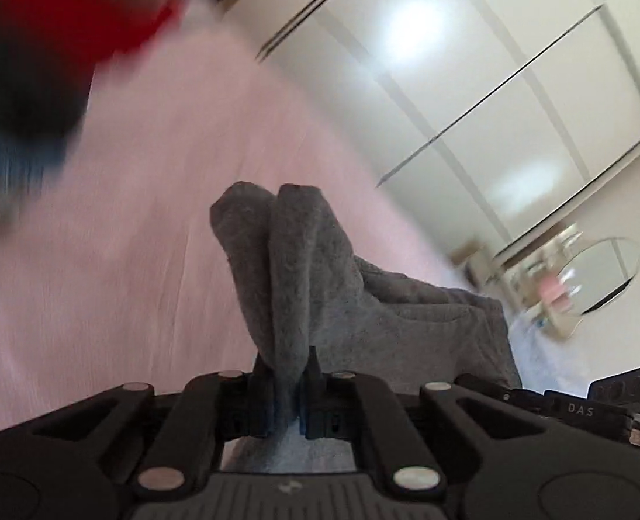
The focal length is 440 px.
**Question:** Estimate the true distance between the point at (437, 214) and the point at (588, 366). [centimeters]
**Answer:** roughly 110.0 cm

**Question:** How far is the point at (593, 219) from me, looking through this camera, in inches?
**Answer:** Approximately 79.8 in.

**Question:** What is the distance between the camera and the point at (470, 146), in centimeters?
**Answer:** Around 206.7 cm.

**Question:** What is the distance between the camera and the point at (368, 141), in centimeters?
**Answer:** The camera is 204.9 cm from the point at (368, 141).

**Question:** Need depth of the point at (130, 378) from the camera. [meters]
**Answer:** Roughly 0.279 m.

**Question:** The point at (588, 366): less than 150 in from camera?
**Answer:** yes

